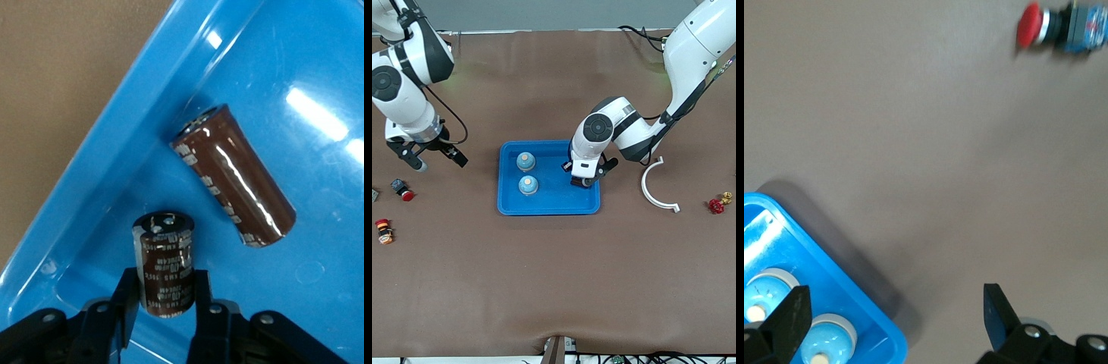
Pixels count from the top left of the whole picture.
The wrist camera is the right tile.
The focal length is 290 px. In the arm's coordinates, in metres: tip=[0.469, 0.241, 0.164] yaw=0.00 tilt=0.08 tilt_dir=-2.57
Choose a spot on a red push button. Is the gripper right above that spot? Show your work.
Red push button: pixel (1066, 25)
Going straight down, the gripper lands at: (915, 211)
Gap right in the picture ≈ 0.144 m
Gap up in the picture ≈ 0.186 m
Picture right, in the arm's axes = (cos(yaw), sin(yaw)) = (cos(0.00), sin(0.00)) = (1.000, 0.000)
Picture up, in the arm's axes = (-sin(yaw), cos(yaw)) = (0.000, 1.000)
Move = gap right × picture right + gap up × picture up = 0.144 × (1.000, 0.000) + 0.186 × (0.000, 1.000) = (0.144, 0.186) m
Target = tip + move = (0.469, 0.241) + (0.144, 0.186) = (0.613, 0.427) m
Length of the move = √(0.144² + 0.186²) = 0.235 m
Lined up (within 0.02 m)? 0.235 ≥ 0.02, so no
